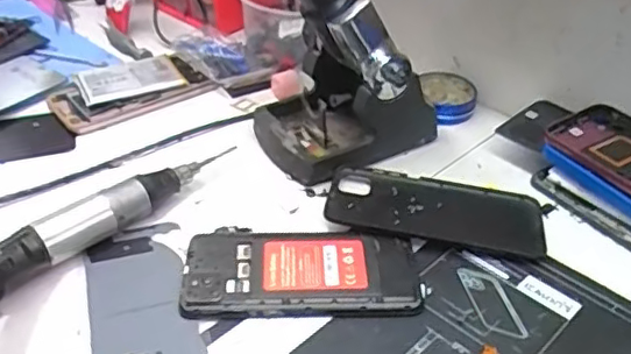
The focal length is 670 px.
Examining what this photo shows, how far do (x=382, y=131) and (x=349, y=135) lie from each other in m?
0.046

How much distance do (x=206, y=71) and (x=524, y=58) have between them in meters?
0.301

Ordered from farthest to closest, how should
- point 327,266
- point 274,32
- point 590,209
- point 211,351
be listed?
point 274,32, point 590,209, point 327,266, point 211,351

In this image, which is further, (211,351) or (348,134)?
(348,134)

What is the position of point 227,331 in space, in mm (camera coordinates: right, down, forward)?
(-55, 96, 417)

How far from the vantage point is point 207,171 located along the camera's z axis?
0.542 metres

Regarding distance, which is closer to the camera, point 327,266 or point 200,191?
point 327,266

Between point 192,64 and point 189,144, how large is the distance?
12.0 cm

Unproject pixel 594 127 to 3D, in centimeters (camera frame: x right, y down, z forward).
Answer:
(22.5, -4.0, 54.0)

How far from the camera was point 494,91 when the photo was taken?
627 millimetres

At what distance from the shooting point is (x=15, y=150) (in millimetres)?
561

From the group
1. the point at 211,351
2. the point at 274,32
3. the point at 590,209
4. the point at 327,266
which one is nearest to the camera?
the point at 211,351

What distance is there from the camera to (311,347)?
40.9 cm

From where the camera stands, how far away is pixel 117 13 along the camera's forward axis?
747 mm

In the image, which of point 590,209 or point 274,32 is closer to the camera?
point 590,209

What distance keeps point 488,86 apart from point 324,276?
0.936ft

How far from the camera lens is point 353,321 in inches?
16.62

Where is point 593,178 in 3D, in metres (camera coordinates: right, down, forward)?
(0.208, 0.001, 0.502)

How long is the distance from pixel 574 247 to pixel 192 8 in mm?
510

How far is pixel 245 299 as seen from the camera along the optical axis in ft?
1.404

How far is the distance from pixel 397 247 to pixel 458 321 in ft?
0.228

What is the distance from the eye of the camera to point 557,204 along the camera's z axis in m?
0.533

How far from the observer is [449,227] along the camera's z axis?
1.613 ft
